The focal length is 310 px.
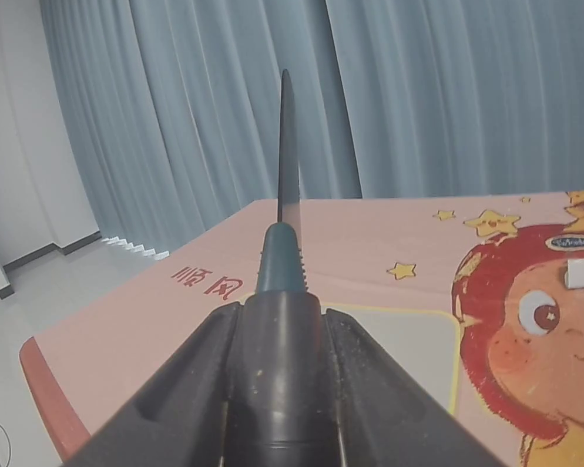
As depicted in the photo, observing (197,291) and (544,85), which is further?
(544,85)

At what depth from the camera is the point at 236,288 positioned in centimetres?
42.4

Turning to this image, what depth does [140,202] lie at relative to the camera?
2.191 meters

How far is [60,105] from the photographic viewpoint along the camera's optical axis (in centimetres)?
245.7

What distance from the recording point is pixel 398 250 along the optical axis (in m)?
0.413

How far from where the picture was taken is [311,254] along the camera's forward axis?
0.462 meters

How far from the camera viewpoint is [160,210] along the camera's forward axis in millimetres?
2062

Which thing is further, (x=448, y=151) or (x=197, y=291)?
(x=448, y=151)

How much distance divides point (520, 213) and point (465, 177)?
24.21 inches

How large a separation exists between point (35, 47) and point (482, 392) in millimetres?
3927

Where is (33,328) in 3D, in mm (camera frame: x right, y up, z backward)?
(-1716, -744, -1710)

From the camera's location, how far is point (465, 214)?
0.443 m

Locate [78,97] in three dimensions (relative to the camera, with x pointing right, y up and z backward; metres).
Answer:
(-1.899, 1.093, -2.141)

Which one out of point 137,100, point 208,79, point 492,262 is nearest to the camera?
point 492,262

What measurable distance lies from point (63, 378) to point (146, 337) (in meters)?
0.113

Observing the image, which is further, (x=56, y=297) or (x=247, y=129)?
(x=56, y=297)

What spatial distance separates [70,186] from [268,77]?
2.804 meters

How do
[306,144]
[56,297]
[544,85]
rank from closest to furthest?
[544,85] → [306,144] → [56,297]

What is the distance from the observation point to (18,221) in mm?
2620

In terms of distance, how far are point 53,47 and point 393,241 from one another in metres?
3.531

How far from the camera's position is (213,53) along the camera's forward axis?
3.931 feet

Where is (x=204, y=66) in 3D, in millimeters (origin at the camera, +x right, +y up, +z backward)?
(-418, 772, -1251)

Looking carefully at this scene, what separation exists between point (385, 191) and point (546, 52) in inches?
27.47
